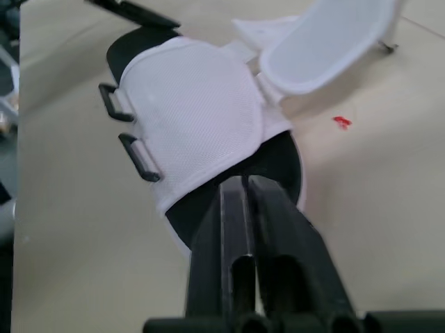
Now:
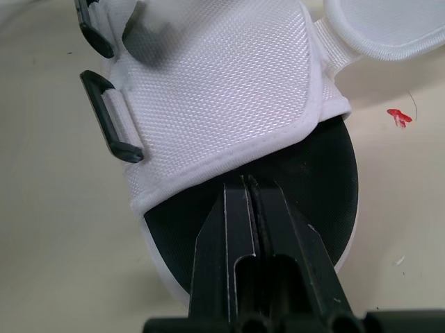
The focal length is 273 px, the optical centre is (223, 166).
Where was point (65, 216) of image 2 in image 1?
[121, 221]
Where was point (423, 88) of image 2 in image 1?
[360, 96]
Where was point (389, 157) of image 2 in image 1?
[334, 152]
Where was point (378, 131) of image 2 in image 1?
[326, 134]
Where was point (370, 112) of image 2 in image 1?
[321, 121]
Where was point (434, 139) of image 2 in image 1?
[366, 134]
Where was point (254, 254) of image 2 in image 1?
on the gripper
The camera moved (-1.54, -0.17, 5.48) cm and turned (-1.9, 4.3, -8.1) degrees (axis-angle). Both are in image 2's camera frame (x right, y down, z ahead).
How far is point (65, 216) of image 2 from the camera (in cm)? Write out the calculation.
Match in image 1: (121, 221)
Lens distortion: small
Without the rotation = (121, 221) rotated by (1.9, -4.3, 8.1) degrees = (91, 197)
Parallax in x = 91 - 65 = 26 px
Pixels from centre = 91 - 223 = -132 px
Depth = (focal length * move right - pixels from centre * move ahead) / parallax = (273 * (-1.54) - (-132) * 5.48) / 26 = (-420.42 - (-723.36)) / 26 = 302.94 / 26 = 11.7 cm
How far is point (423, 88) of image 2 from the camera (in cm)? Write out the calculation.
Match in image 1: (360, 96)
Lens distortion: small
Without the rotation = (360, 96) rotated by (1.9, -4.3, 8.1) degrees = (345, 107)
Parallax in x = 345 - 423 = -78 px
Pixels from centre = 345 - 223 = 122 px
Depth = (focal length * move right - pixels from centre * move ahead) / parallax = (273 * (-1.54) - 122 * 5.48) / (-78) = (-420.42 - 668.56) / (-78) = -1088.98 / (-78) = 14.0 cm
